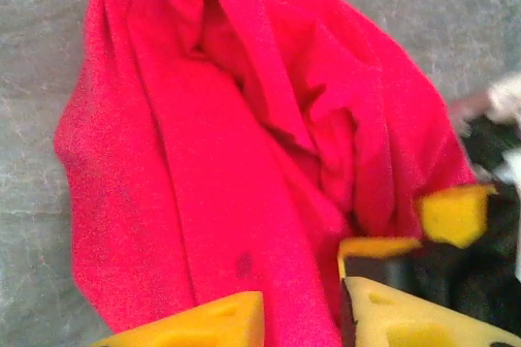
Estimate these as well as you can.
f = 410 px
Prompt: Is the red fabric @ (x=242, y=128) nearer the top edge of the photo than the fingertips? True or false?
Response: True

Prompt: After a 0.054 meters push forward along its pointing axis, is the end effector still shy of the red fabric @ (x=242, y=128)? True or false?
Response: True

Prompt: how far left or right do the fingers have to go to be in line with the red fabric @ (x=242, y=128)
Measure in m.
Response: Left 0.031 meters

